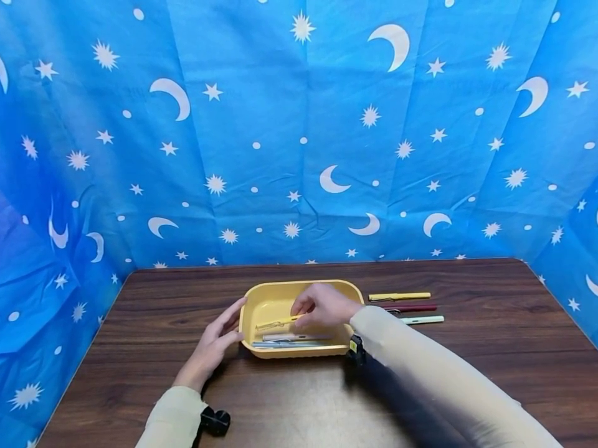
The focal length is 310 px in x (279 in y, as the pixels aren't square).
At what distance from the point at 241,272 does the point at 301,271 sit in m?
0.150

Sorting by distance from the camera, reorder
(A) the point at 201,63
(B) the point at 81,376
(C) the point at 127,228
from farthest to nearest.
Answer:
(C) the point at 127,228 > (B) the point at 81,376 > (A) the point at 201,63

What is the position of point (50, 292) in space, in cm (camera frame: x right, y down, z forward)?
(-39.1, 11.9, 48.6)

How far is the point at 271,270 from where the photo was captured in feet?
2.558

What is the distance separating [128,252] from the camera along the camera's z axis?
74.6 centimetres

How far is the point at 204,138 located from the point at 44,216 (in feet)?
0.946

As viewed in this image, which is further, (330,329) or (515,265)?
(515,265)

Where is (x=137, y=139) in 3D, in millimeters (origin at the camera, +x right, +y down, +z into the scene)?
(-296, -172, 566)

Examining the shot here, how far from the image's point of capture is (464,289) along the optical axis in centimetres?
69.7

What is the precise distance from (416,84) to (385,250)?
413 millimetres

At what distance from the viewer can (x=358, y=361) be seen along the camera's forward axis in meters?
0.482

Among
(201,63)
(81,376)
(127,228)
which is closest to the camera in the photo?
(201,63)

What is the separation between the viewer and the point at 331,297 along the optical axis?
1.719 feet

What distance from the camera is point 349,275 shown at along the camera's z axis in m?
0.746

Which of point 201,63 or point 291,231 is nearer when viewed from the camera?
point 201,63

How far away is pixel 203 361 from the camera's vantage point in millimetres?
513

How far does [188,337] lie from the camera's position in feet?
2.074

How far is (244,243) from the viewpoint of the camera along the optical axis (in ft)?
2.397

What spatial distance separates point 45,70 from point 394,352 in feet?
2.290

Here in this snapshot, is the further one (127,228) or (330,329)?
(127,228)

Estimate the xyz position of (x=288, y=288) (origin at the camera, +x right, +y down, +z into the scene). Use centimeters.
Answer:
(-2.3, 15.3, 65.9)

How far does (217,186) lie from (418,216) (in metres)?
0.448

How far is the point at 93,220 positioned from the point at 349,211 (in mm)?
542
